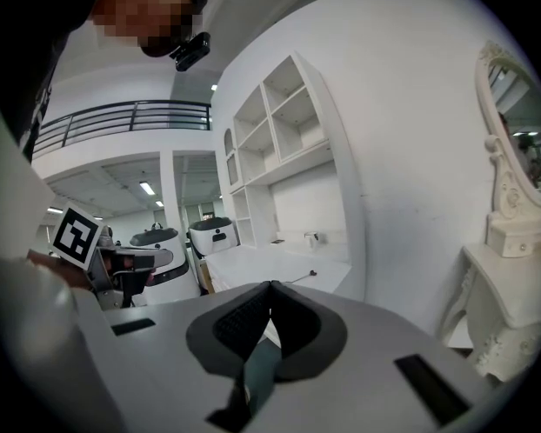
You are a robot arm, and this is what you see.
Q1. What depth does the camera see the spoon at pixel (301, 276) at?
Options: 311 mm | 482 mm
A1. 482 mm

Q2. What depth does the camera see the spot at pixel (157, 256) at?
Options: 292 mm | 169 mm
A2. 169 mm

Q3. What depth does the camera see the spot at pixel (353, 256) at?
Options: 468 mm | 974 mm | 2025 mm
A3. 468 mm

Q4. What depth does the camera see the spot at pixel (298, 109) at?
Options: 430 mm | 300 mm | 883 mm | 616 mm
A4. 616 mm

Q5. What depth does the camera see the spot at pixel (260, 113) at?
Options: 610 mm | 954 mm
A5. 954 mm

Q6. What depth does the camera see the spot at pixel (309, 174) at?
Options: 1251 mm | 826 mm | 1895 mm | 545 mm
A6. 826 mm

